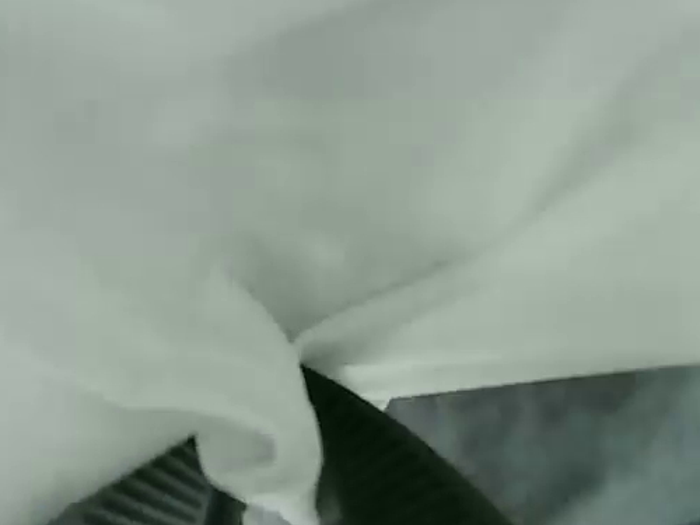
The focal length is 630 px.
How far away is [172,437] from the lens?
12.5 centimetres

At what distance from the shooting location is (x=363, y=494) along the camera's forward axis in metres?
0.109

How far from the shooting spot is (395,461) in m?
0.117

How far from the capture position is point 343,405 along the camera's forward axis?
0.135 meters

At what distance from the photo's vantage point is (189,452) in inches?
4.65

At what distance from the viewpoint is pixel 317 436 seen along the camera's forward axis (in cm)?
13.0

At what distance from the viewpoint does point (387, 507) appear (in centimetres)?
10.6

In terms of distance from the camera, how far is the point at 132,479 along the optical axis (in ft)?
0.357

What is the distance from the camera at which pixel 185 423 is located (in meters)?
0.127
